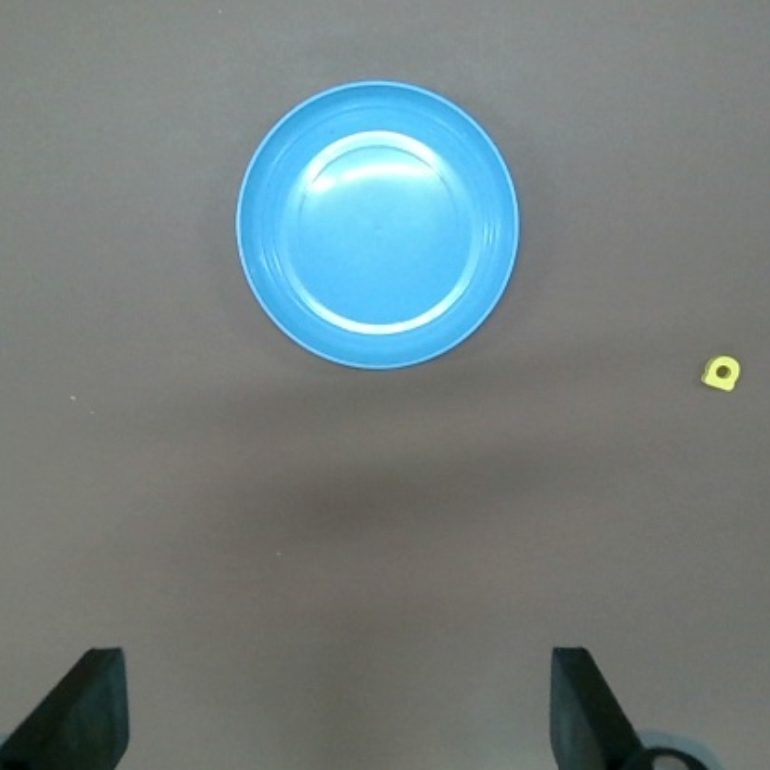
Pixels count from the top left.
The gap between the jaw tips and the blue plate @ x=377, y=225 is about 16 inches.
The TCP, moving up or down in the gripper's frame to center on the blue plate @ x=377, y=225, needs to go 6 inches up.
